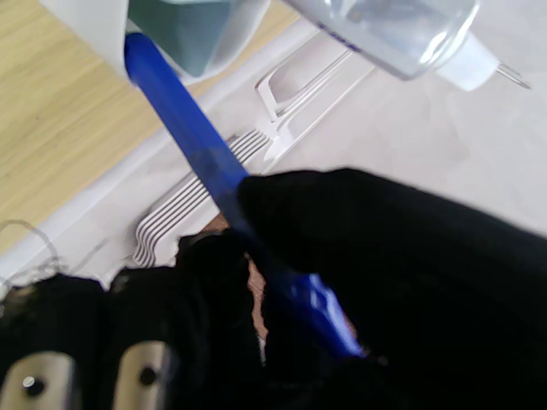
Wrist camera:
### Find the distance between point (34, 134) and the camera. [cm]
21.9 cm

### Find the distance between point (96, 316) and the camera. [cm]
7.3 cm

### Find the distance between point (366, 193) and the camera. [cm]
7.4 cm

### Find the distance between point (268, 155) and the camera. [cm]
42.2 cm

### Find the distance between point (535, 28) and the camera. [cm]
71.8 cm

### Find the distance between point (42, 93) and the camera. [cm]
20.1 cm

